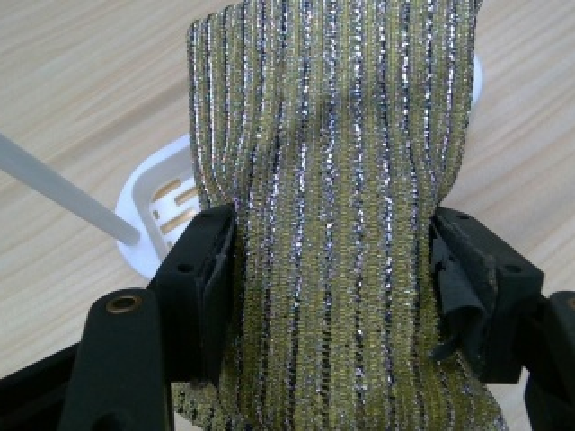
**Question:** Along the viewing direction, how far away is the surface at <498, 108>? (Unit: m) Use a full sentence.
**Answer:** The surface at <498, 108> appears at a camera distance of 0.177 meters.

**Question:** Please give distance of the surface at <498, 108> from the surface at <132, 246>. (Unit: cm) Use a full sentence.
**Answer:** As the crow flies, the surface at <498, 108> to the surface at <132, 246> is 17.2 centimeters.

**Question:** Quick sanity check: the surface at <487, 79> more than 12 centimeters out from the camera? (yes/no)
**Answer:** yes

